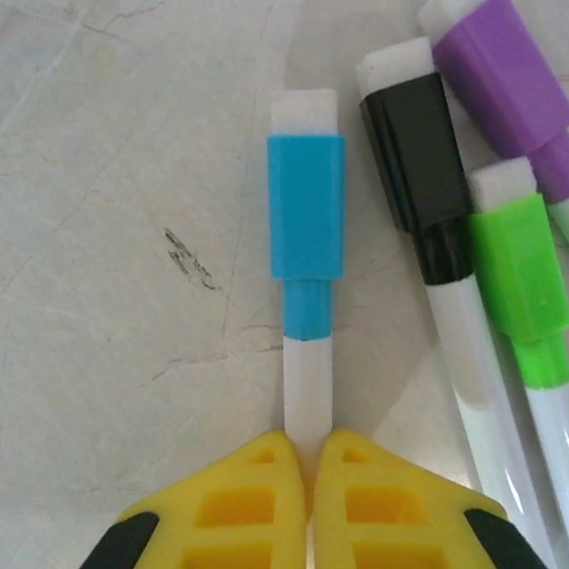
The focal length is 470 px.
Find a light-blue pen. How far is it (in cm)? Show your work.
Pixel: (307, 385)
Edges: (306, 90), (306, 480)
Size in pixels = 480 - 90 = 390 px
Real size ≈ 6.2 cm
Depth = focal length * real size / size in pixels = 470 * 6.2 / 390 = 7.5 cm
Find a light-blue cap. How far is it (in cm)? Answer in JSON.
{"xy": [306, 225], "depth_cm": 7.6}
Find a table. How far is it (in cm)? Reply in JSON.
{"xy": [75, 356], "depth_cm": 9.0}
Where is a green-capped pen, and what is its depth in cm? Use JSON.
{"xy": [519, 285], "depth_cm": 8.0}
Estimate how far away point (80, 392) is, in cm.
9.1
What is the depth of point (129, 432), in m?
0.093
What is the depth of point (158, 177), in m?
0.086
